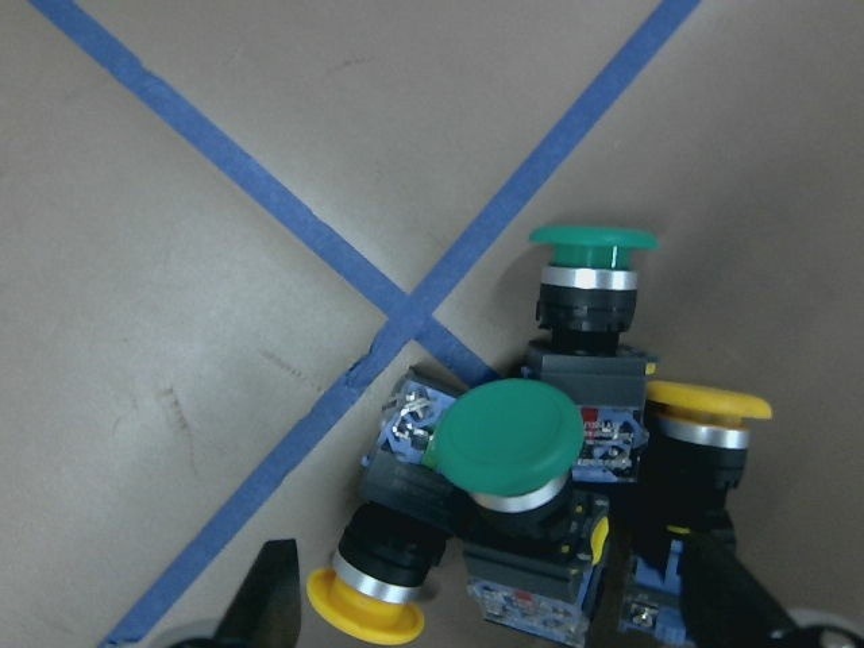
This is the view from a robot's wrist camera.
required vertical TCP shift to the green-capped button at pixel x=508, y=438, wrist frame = 29 mm up
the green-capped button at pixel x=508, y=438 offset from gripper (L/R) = 6 mm right
